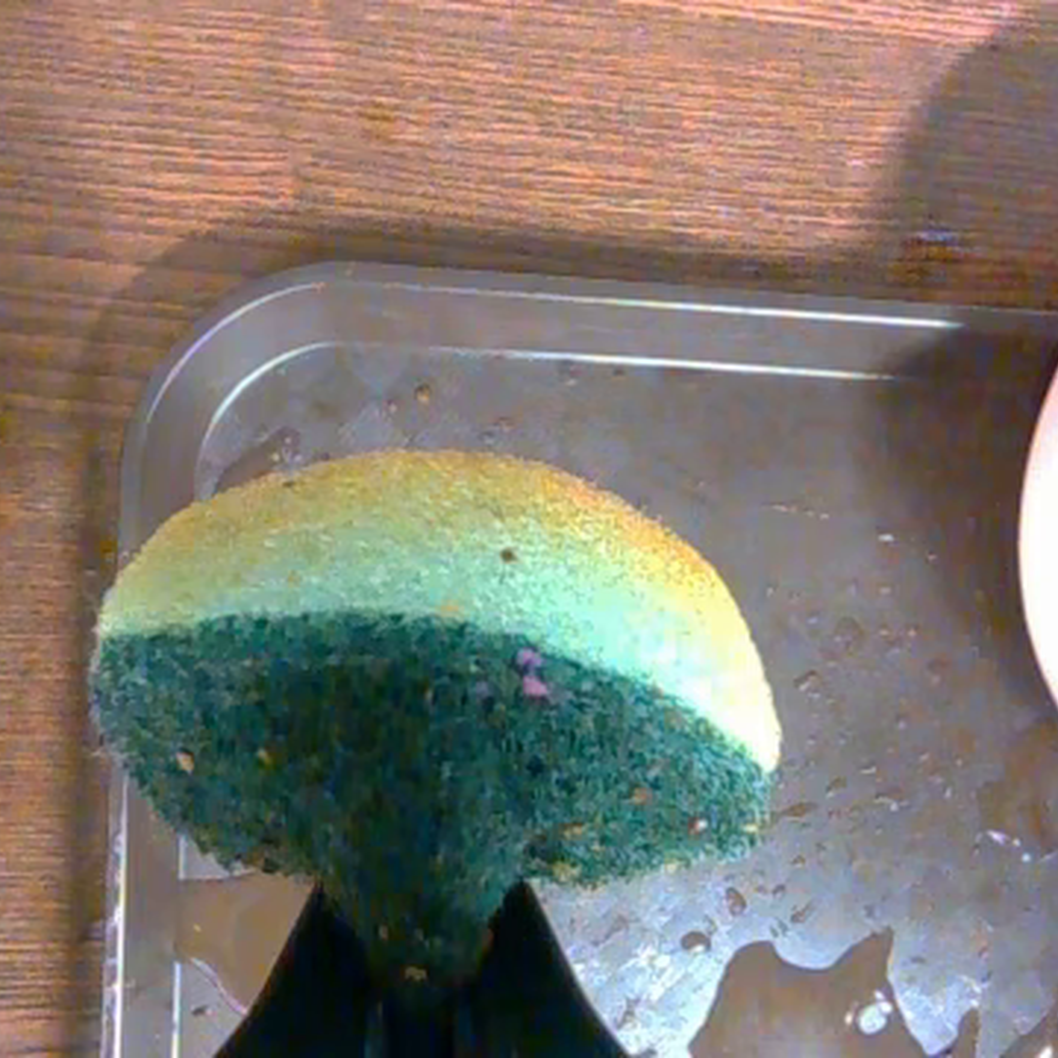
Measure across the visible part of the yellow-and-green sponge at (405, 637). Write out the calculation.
Real size ≈ 3.8 cm
Edges: (329, 462), (513, 885)
Apparent size = √((513 - 329)² + (885 - 462)²) = 461 px
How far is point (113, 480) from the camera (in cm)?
21.7
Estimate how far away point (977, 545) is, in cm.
23.8
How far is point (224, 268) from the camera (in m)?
0.218
